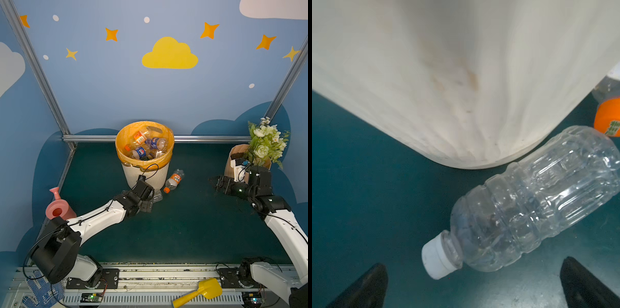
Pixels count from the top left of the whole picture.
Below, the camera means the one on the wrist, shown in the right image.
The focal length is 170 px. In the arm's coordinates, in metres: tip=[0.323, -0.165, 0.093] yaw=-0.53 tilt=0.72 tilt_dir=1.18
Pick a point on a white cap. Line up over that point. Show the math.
White cap: at (438, 258)
Where the gripper would land: (472, 258)
Offset right in the picture ≈ -0.028 m
Offset up in the picture ≈ -0.002 m
Picture right, in the arm's axes = (cos(yaw), sin(yaw)) = (cos(-0.53), sin(-0.53)) = (0.863, -0.506)
Picture up, in the arm's axes = (-sin(yaw), cos(yaw)) = (0.506, 0.863)
Move = offset right · picture right + offset up · picture up = -0.028 · (0.863, -0.506) + (-0.002) · (0.506, 0.863) = (-0.025, 0.012) m
Target = tip + move = (0.323, -0.165) + (-0.025, 0.012) = (0.298, -0.153) m
Length of the move = √((-0.025)² + 0.012²) = 0.028 m
Lined up before moving (within 0.02 m)? 0.028 ≥ 0.02, so no
